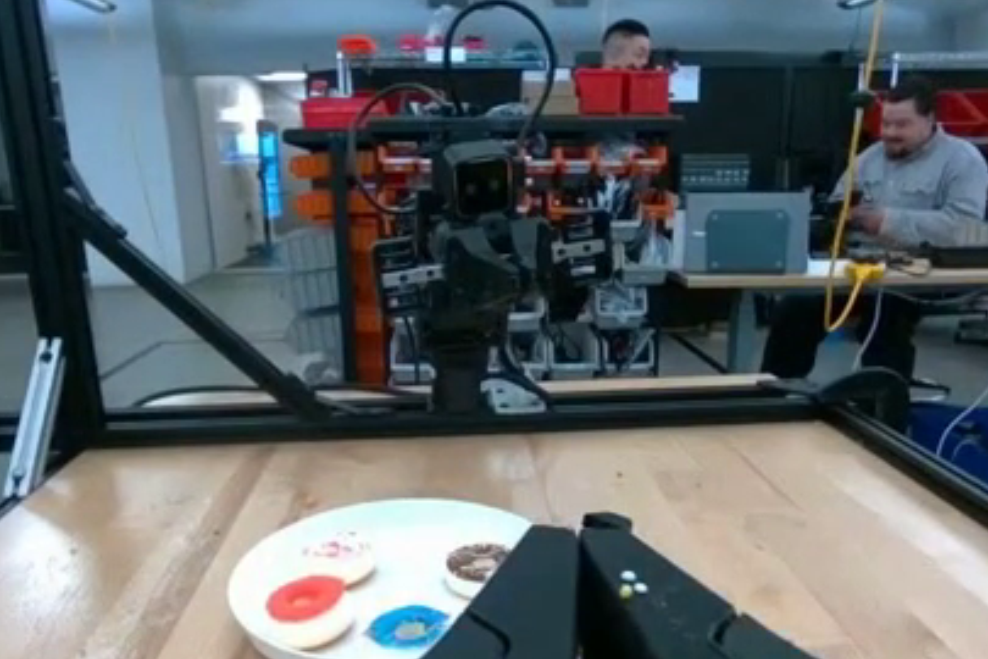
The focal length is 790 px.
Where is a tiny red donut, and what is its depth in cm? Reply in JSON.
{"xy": [306, 599], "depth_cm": 43.0}
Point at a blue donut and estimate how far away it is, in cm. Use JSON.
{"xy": [408, 628], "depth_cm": 42.1}
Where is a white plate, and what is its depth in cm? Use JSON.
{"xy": [413, 530], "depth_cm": 53.0}
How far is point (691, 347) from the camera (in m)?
2.817
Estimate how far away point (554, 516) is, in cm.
57.2
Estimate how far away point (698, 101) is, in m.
3.724
